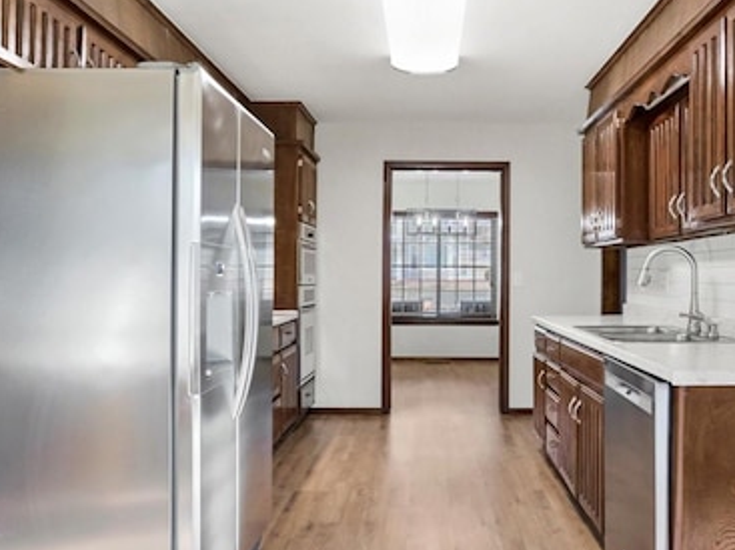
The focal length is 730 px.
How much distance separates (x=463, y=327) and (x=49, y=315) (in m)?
8.29

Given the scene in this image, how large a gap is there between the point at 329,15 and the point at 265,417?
197 centimetres

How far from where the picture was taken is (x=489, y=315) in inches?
401

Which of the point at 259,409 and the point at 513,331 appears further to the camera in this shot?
the point at 513,331

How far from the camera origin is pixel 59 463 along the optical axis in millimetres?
2165

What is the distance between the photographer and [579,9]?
3.43 metres

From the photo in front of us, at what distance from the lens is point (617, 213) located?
381 cm

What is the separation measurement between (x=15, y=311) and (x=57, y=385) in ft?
0.80

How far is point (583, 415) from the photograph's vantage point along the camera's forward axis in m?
3.22

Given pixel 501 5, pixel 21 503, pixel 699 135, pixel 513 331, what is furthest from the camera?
pixel 513 331

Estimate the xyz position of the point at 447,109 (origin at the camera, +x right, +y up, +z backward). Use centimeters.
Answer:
(62, 127, -560)

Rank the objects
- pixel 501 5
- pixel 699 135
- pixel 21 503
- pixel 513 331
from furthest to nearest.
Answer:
pixel 513 331 > pixel 501 5 > pixel 699 135 > pixel 21 503

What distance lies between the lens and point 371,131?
20.2 feet

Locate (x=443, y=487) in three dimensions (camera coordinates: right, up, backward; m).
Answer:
(0.43, -1.18, -4.01)

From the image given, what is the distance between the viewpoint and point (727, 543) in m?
2.00

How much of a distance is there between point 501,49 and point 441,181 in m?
6.09

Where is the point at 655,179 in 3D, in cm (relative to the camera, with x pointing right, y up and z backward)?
(144, 48, -354)

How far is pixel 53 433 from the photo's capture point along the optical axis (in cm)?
217

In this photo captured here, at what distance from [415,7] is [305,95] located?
2158 millimetres

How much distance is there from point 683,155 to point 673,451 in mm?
1520

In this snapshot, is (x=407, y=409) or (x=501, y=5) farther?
(x=407, y=409)

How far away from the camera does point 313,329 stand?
601cm

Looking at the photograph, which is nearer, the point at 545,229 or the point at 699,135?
the point at 699,135
